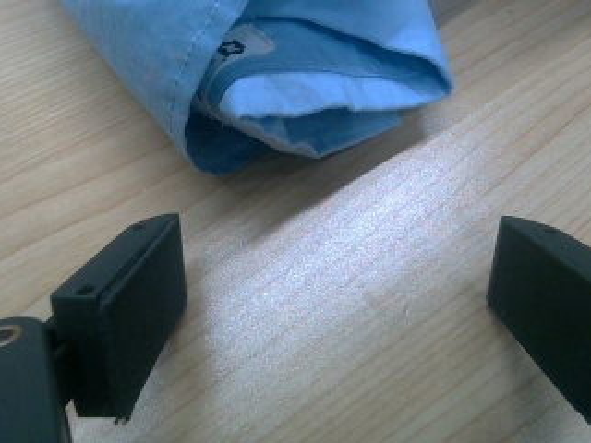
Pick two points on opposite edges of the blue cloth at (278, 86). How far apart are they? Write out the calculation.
Actual size ≈ 9.1 cm
Opposite edges: (128, 86), (451, 86)
Apparent size = 451 - 128 = 323 px
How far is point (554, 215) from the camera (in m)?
0.115
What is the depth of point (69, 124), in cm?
13.1
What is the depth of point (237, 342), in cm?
9.9
